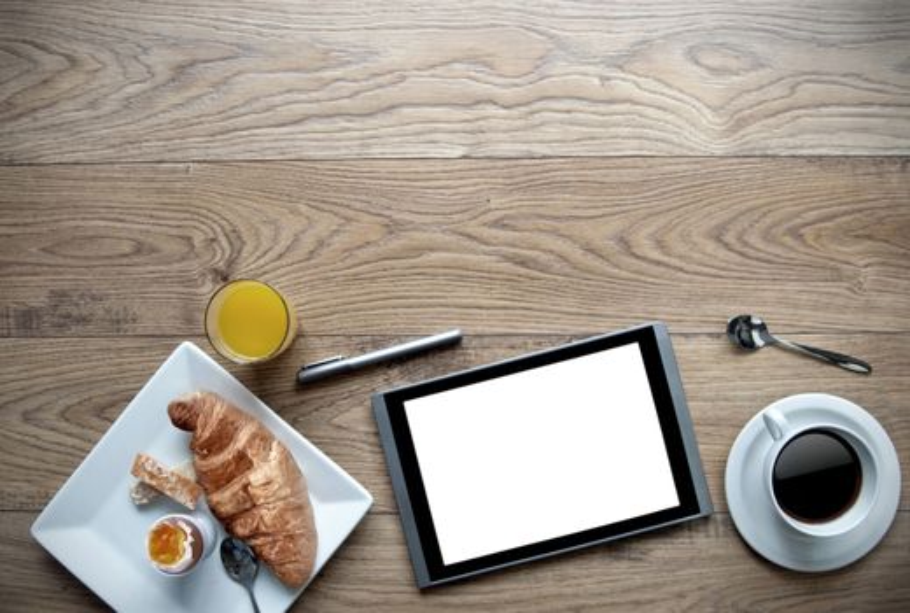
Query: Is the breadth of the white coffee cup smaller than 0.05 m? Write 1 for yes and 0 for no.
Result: 0
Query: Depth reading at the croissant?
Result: about 1.051 m
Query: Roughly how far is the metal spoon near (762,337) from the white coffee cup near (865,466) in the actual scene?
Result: about 0.133 m
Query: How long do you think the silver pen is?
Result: about 0.139 m
